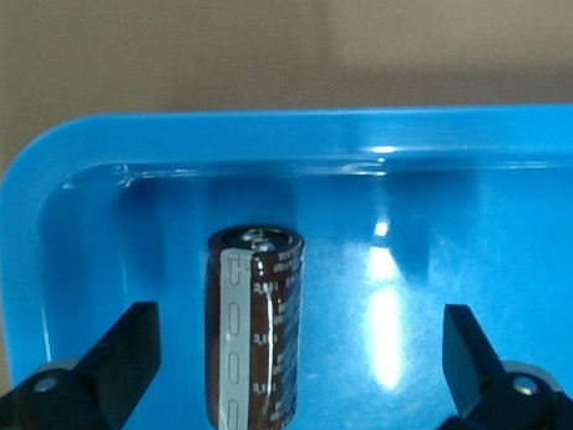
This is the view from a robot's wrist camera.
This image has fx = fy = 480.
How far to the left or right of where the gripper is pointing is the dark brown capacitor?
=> Left 0.012 m
